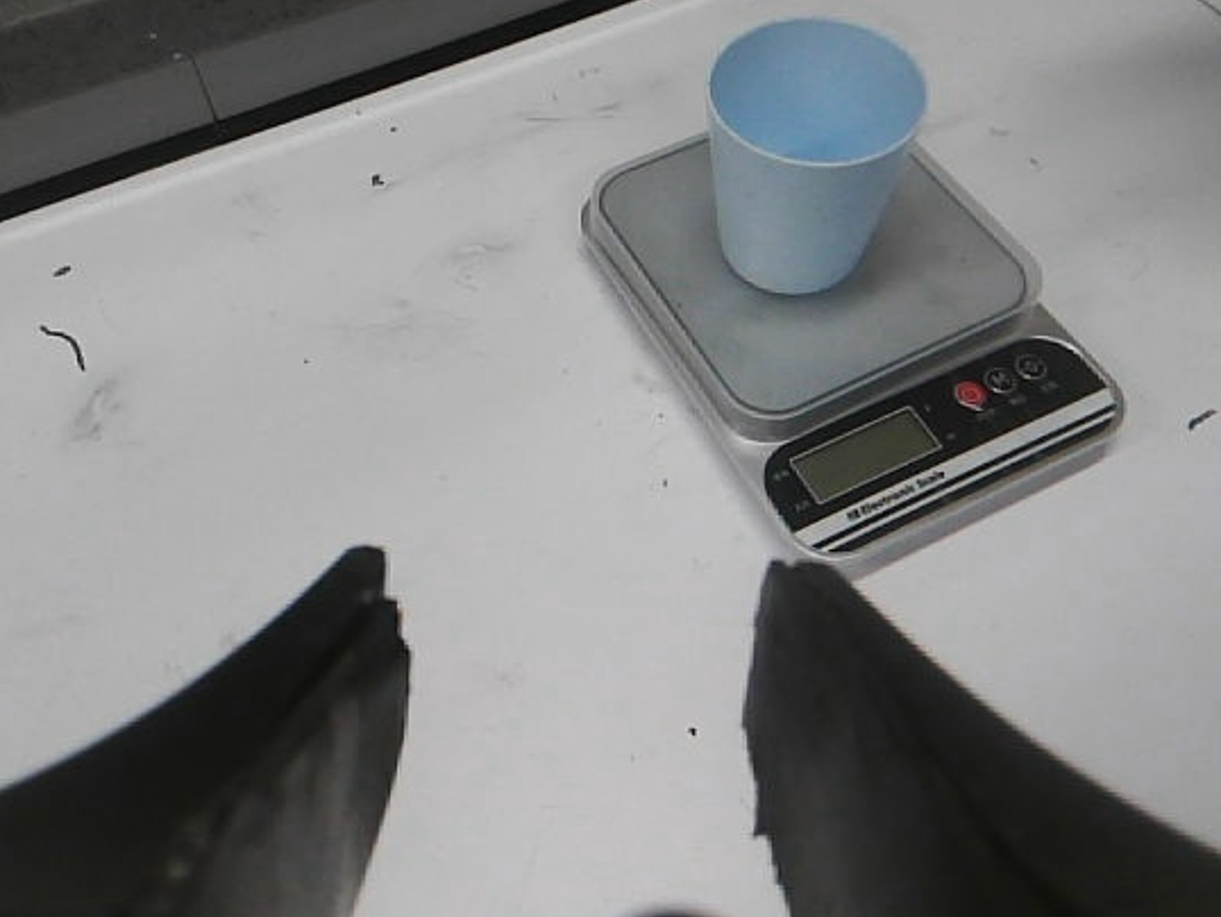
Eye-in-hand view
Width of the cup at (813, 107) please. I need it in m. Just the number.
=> 0.065
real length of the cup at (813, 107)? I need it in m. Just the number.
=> 0.098
